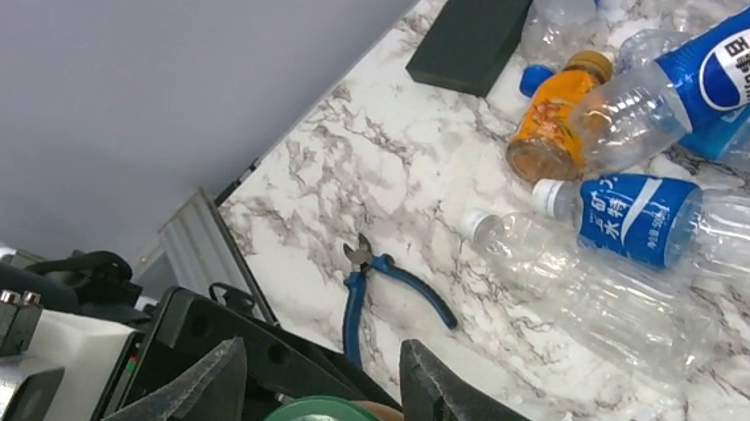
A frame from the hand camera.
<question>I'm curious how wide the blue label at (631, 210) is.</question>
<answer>~2.6 in</answer>
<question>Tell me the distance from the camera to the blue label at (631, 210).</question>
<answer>~14.4 in</answer>
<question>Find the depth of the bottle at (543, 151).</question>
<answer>~16.5 in</answer>
